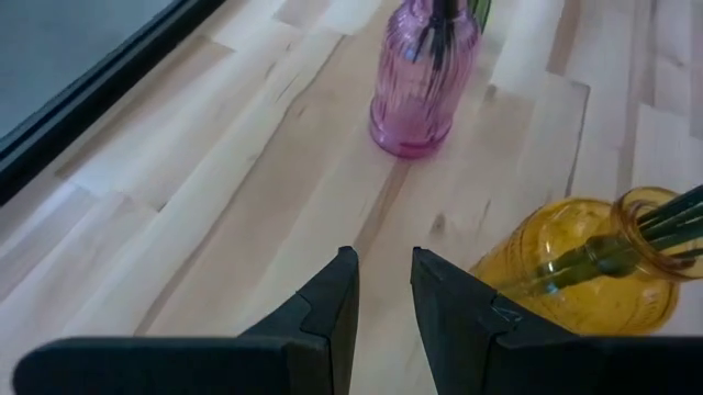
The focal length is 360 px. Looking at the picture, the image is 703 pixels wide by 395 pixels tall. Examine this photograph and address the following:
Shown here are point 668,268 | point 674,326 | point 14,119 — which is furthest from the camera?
point 14,119

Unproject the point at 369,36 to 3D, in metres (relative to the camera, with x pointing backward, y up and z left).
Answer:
(-0.342, 0.158, -0.014)

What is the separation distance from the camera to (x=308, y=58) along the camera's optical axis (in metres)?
0.323

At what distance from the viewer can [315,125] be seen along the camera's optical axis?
28.8cm

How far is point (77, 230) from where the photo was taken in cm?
23.7

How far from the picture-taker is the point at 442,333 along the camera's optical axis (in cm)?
8.0

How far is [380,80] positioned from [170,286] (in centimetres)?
19.1

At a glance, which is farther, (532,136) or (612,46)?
(612,46)

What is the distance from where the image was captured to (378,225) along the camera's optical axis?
0.821 feet

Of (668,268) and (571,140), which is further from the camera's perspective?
(571,140)

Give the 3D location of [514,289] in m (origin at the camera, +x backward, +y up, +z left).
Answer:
(-0.162, -0.040, -0.073)

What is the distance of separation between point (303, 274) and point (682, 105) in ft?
1.206

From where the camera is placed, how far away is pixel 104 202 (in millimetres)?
248

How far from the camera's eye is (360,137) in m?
0.285

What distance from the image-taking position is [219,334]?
0.696 ft

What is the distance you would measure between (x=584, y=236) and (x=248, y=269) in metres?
0.187

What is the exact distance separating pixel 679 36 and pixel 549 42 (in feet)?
0.466
